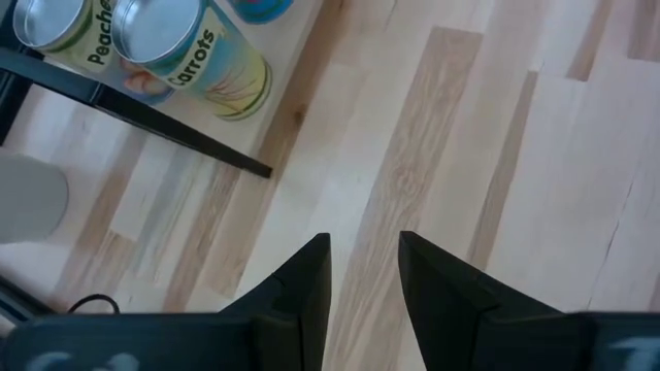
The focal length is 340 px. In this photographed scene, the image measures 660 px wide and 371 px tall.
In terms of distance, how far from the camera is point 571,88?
268 mm

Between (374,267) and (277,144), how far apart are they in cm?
15.0

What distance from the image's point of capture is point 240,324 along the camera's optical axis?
0.035 metres

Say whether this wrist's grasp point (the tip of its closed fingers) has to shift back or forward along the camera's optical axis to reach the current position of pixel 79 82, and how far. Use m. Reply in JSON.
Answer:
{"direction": "forward", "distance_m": 0.054}

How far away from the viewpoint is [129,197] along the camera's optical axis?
368mm

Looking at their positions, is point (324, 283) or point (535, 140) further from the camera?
point (535, 140)

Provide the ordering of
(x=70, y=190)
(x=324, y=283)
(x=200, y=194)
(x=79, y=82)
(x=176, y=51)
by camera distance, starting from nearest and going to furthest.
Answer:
(x=324, y=283) → (x=79, y=82) → (x=176, y=51) → (x=200, y=194) → (x=70, y=190)

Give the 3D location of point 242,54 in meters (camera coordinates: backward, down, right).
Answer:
(-0.248, -0.101, -0.067)

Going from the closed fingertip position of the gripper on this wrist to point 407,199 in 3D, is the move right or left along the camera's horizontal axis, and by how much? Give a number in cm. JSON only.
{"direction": "right", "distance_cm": 5.4}

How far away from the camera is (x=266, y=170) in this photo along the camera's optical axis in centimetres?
31.6

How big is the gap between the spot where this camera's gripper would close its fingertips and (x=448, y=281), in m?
0.042

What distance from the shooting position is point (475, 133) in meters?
0.282

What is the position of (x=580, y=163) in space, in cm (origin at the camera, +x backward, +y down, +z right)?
(-25.6, -2.0, 19.1)

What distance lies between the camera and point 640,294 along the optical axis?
231mm

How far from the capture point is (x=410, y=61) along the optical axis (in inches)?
12.20

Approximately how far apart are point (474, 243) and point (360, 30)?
0.750ft

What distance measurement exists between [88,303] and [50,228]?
106 mm

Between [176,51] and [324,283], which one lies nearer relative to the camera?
[324,283]

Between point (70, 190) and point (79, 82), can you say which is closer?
point (79, 82)

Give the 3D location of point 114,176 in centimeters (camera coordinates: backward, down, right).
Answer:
(-37.9, -1.4, -25.0)

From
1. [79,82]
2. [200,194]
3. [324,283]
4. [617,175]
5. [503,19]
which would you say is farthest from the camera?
[200,194]

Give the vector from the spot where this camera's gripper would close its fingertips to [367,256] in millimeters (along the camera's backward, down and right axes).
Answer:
(-177, 38, 19)

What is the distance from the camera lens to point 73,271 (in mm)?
369

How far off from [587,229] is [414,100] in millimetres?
170

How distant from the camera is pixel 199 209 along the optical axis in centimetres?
34.0

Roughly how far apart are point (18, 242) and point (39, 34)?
0.259 meters

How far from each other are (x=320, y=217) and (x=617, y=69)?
0.269 meters
